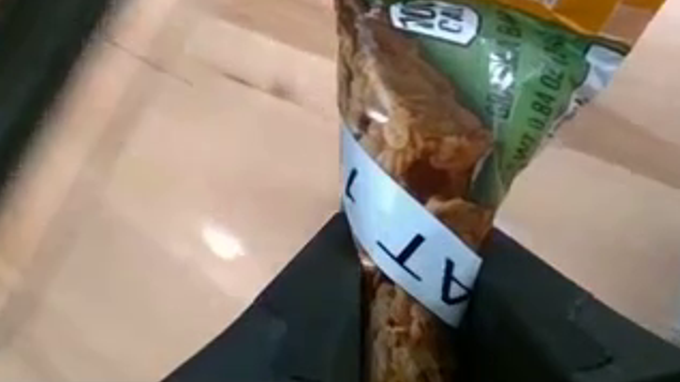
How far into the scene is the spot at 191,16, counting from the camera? approximately 28.8cm
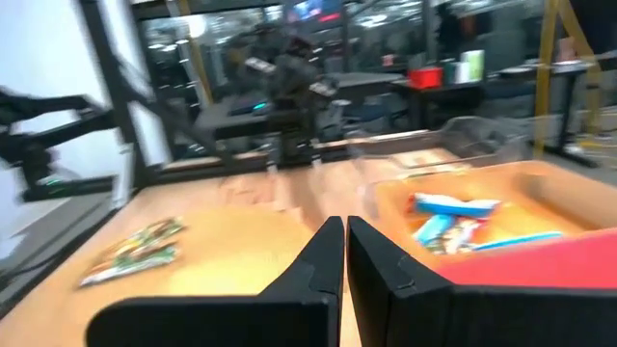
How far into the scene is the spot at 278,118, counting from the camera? approximately 70.6cm
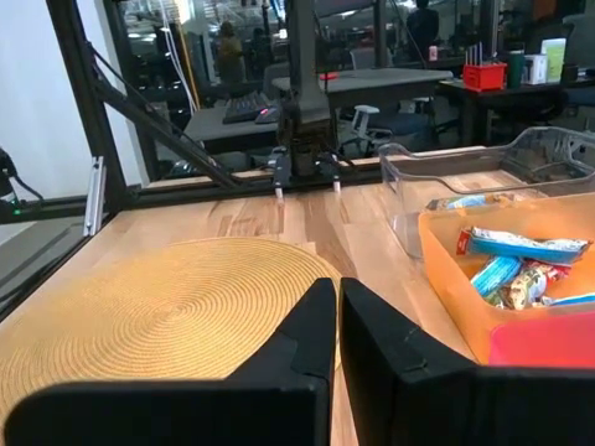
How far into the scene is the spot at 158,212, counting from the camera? approximately 74.6cm
